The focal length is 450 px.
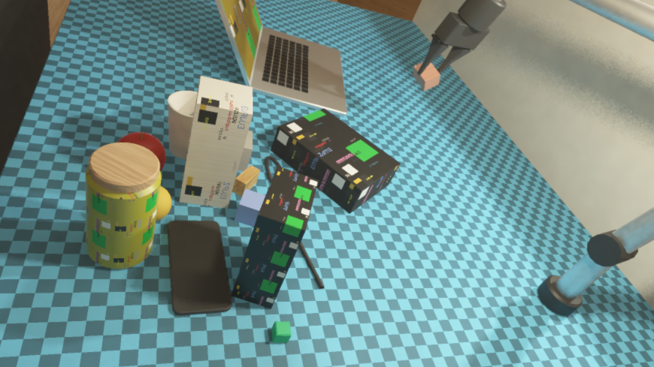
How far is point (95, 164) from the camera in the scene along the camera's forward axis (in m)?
0.498

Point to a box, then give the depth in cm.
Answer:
(275, 237), 52.9 cm

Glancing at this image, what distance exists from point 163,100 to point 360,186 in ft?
1.401

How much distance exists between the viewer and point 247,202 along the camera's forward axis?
27.48 inches

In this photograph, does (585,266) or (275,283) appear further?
(585,266)

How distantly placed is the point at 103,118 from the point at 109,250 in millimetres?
331

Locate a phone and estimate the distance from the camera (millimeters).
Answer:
(198, 268), 616 millimeters

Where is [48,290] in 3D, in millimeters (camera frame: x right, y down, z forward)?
(-331, 128, 535)

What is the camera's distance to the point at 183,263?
613 mm

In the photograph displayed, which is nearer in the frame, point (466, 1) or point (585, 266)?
point (585, 266)

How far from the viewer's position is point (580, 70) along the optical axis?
1091mm

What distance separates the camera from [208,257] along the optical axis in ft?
2.081

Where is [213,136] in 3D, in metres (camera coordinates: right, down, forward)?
(-0.159, -0.065, 0.628)

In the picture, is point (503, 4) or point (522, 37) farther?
point (522, 37)

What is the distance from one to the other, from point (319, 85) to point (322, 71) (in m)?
0.077

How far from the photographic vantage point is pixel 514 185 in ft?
3.567

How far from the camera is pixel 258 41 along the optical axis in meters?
1.169

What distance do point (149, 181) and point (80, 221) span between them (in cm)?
18.3

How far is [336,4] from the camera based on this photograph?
164.9cm
